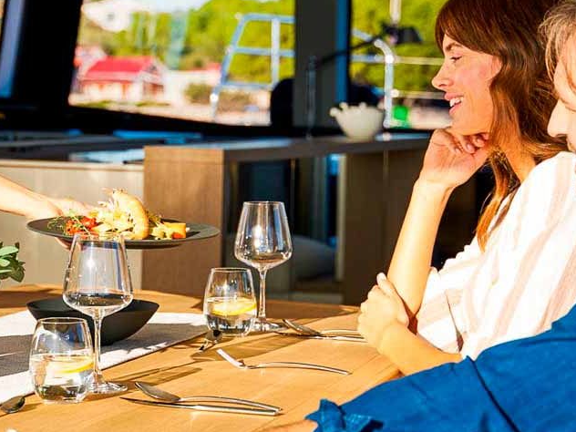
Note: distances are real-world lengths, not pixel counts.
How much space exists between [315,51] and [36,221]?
6844mm

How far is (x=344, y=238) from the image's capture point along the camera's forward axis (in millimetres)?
6827

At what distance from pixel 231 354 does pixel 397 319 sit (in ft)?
1.06

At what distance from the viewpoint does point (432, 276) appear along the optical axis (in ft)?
8.94

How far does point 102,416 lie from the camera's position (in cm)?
191

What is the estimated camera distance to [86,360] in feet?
6.28

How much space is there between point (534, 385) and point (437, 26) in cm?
131

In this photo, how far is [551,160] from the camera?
7.48 ft

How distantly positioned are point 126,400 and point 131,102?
764 cm

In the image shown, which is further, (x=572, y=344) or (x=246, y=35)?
(x=246, y=35)

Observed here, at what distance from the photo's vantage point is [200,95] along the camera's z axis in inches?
374

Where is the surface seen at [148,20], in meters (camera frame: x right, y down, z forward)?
(-0.92, -1.29, 9.47)

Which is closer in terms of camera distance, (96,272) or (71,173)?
(96,272)

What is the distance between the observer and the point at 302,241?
21.6ft

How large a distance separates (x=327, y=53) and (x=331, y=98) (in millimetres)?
295

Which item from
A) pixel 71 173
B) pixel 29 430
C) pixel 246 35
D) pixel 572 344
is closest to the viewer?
pixel 572 344

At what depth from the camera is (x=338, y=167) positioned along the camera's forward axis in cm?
680

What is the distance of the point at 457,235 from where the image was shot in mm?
7838

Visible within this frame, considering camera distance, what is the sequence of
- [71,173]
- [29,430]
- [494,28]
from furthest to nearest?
[71,173] → [494,28] → [29,430]

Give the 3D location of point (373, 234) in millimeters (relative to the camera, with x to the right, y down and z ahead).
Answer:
(412, 90, 7049)

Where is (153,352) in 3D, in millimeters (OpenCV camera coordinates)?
(-222, 225, 2375)

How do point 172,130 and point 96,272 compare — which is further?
point 172,130

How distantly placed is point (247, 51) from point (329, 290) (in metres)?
3.11
